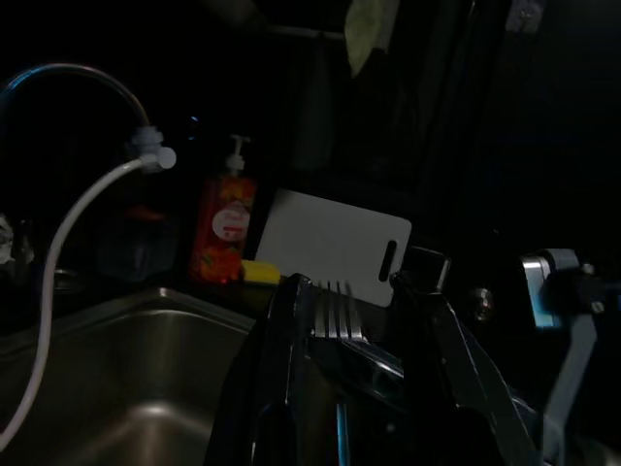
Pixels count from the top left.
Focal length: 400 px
nearer item, the spot at pixel x=203, y=347 vs the spot at pixel x=406, y=285 ... the spot at pixel x=406, y=285
depth at the spot at pixel x=130, y=96 ... 46.1 centimetres
depth to the spot at pixel x=383, y=319 ... 70.5 centimetres
